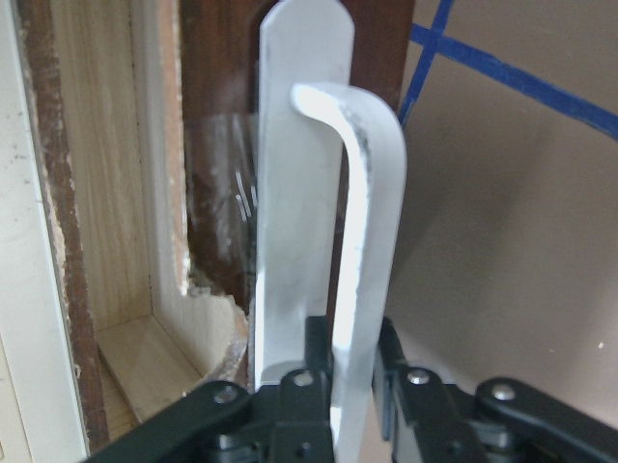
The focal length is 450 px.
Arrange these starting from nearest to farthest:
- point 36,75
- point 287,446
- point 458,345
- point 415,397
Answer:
point 287,446 < point 415,397 < point 36,75 < point 458,345

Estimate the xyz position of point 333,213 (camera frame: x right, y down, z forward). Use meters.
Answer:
(0.005, -0.005, 0.136)

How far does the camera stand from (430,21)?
0.266 m

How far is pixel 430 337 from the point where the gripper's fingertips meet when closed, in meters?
0.177

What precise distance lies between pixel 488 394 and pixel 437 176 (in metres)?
0.197

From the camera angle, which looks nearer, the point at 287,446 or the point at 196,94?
the point at 287,446

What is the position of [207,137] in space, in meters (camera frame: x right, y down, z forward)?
(-0.028, -0.023, 0.114)

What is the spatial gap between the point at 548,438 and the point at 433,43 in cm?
23.5

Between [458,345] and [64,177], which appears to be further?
[458,345]

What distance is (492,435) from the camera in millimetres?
100

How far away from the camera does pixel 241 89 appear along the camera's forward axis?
0.113 m

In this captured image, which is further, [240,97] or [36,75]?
[36,75]

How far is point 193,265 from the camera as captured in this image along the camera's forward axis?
12.5cm

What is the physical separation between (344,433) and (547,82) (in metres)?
0.191

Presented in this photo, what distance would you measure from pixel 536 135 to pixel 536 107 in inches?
0.55

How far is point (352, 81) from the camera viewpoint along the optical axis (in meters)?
0.133

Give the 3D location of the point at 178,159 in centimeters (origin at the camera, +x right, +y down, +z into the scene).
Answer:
(-3.5, -1.8, 11.3)

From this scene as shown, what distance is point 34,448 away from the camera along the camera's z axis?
0.811ft

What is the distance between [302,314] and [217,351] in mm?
168

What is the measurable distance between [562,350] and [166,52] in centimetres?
24.3

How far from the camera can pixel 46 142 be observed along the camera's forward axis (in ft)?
0.619

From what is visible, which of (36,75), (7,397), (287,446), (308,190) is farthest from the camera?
(7,397)

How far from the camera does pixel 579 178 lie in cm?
22.0

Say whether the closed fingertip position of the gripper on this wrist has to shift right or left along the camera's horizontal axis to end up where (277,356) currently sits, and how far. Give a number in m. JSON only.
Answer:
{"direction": "left", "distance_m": 0.025}

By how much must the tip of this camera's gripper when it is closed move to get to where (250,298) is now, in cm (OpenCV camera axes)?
(-3.2, -1.7, -1.9)

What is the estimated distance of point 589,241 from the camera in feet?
0.730

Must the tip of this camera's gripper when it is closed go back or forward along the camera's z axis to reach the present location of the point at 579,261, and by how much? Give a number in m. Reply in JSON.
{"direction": "forward", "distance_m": 0.069}
